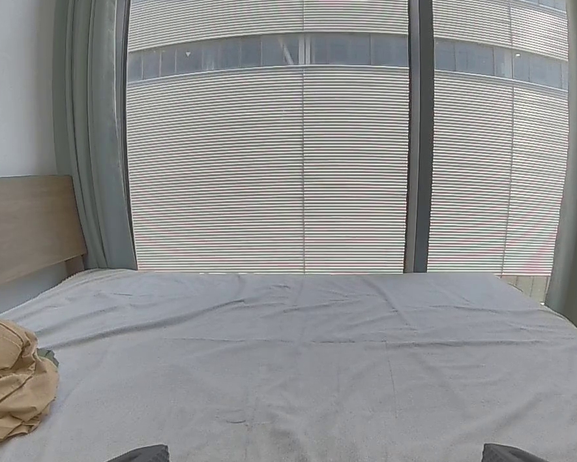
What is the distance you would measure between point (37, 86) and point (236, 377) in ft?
5.36

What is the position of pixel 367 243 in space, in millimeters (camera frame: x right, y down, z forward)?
(370, 53, 1565)

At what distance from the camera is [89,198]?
1.51m

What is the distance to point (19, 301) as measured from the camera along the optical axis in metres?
1.16

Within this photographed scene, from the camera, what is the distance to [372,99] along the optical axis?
1500mm

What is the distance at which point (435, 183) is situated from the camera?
141.4 cm

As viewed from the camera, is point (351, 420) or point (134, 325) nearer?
point (351, 420)

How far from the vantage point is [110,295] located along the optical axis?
119.7cm

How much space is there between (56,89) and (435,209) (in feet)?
6.22

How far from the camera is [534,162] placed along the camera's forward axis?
1.34 m

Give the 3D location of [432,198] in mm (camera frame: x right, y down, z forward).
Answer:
(633, -154, 1421)

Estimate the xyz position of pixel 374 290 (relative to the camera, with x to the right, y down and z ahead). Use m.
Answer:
(0.308, 0.211, 1.171)

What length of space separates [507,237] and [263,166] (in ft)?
3.91

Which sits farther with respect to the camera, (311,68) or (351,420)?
(311,68)

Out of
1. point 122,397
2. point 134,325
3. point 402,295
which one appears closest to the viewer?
point 122,397

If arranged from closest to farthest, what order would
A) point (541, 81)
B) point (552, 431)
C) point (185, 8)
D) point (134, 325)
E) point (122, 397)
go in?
point (552, 431)
point (122, 397)
point (134, 325)
point (541, 81)
point (185, 8)

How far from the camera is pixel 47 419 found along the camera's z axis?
0.50m

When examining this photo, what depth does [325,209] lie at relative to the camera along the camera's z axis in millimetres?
1565

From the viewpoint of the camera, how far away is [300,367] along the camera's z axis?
2.226ft

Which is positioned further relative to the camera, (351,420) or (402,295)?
(402,295)

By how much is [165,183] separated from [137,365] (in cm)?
109.2

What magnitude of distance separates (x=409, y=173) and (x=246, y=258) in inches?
33.65

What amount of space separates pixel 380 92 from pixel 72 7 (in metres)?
1.55
